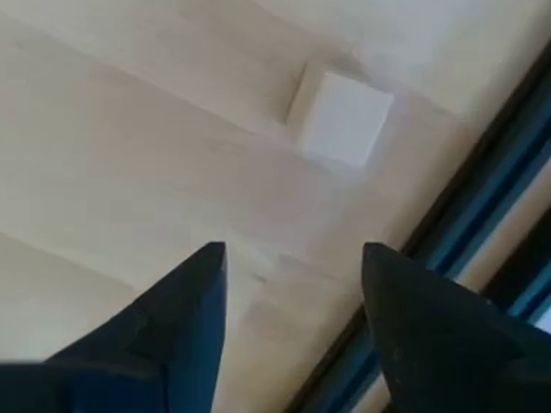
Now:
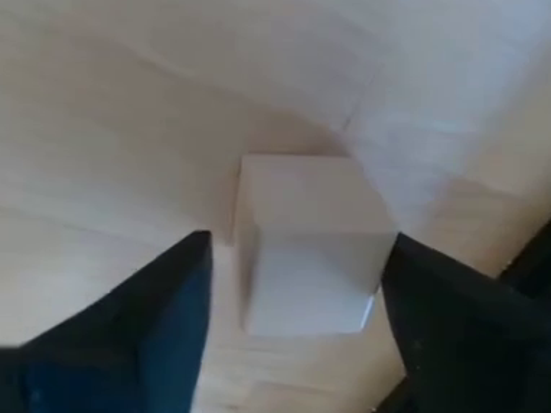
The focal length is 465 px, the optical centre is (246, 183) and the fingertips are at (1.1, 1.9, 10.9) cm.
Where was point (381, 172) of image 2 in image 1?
[373, 84]
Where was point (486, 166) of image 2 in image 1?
[435, 88]
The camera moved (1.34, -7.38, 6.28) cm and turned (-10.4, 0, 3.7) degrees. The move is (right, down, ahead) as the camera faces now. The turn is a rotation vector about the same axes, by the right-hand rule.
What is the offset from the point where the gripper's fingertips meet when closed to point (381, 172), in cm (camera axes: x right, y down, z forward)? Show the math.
Same point in image 1: (373, 84)
Lens distortion: small
With the camera's turn undone = (373, 84) rotated by (10.4, 0, -3.7) degrees = (371, -18)
Parallax in y = -18 − 172 = -190 px
Pixels from centre = -18 − 183 = -201 px
Depth = (focal length × move down − pixels from centre × move ahead) / parallax = (465 × (-7.38) − (-201) × 6.28) / (-190) = (-3431.7 − (-1262.28)) / (-190) = -2169.42 / (-190) = 11.4 cm
Right of the camera = (x − centre x) × depth / focal length = (381 − 246) × 11.4 / 465 = 3.3 cm
Down from the camera = (y − centre y) × depth / focal length = (172 − 183) × 11.4 / 465 = -0.3 cm
From the fingertips = (right, down, depth) − fingertips = (3.3, -0.3, 11.4) − (1.1, 1.9, 10.9) = (2.2, -2.2, 0.5) cm
Is that point where the fingertips would close? no
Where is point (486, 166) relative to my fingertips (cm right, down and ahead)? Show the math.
Same point in image 1: (435, 88)
Lens distortion: small
With the camera's turn undone = (435, 88) rotated by (10.4, 0, -3.7) degrees = (436, -17)
Parallax in y = -17 − 166 = -183 px
Pixels from centre = -17 − 183 = -200 px
Depth = (focal length × move down − pixels from centre × move ahead) / parallax = (465 × (-7.38) − (-200) × 6.28) / (-183) = (-3431.7 − (-1256)) / (-183) = -2175.7 / (-183) = 11.9 cm
Right of the camera = (x − centre x) × depth / focal length = (486 − 246) × 11.9 / 465 = 6.1 cm
Down from the camera = (y − centre y) × depth / focal length = (166 − 183) × 11.9 / 465 = -0.4 cm
From the fingertips = (right, down, depth) − fingertips = (6.1, -0.4, 11.9) − (1.1, 1.9, 10.9) = (5.0, -2.3, 1.0) cm
Is that point where the fingertips would close? no
